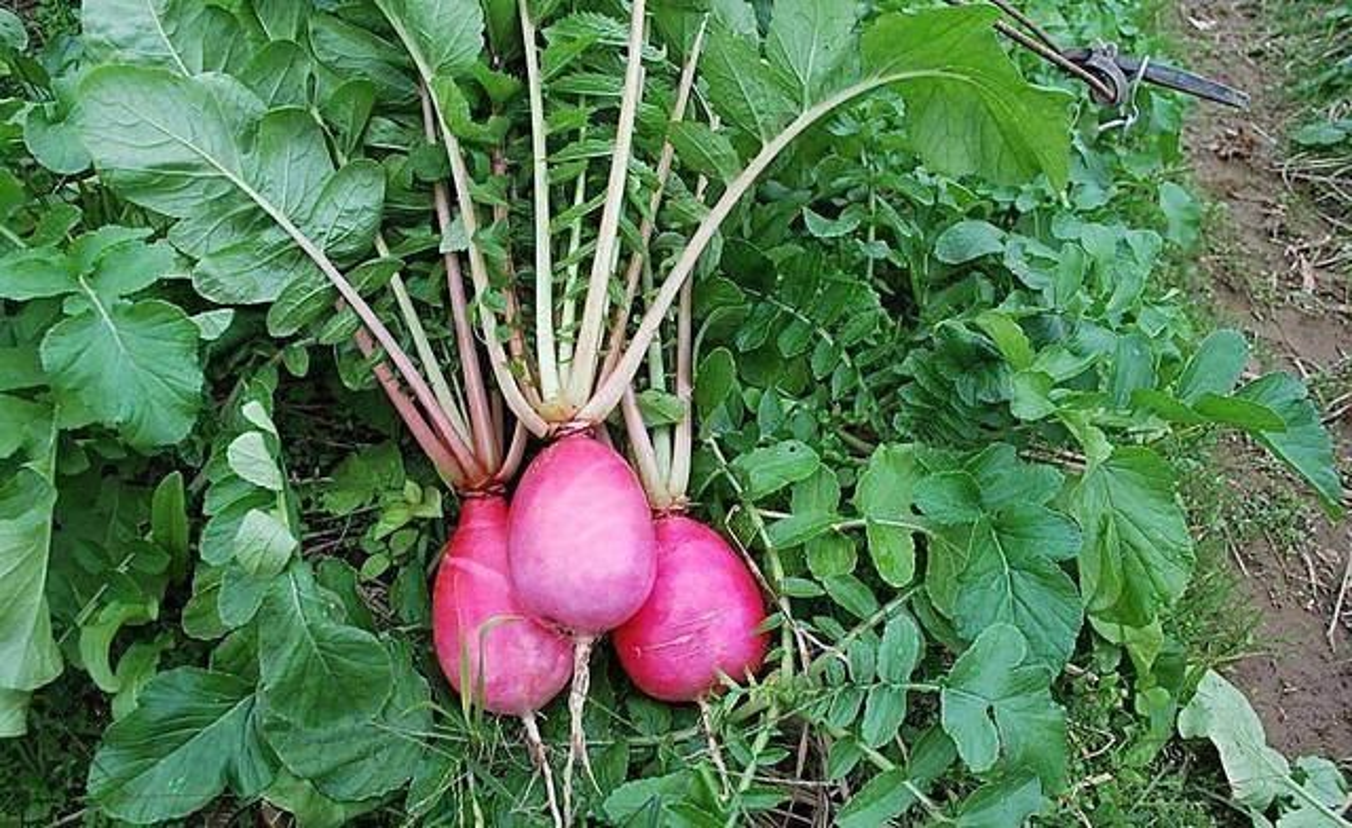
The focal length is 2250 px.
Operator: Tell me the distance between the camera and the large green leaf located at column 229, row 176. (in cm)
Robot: Roughly 115 cm from the viewpoint.
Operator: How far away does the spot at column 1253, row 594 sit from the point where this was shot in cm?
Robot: Depth: 139 cm.
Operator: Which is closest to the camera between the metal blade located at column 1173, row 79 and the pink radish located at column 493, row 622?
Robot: Should be the pink radish.
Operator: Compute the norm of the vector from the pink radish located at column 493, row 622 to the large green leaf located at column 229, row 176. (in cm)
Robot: The distance is about 27 cm.
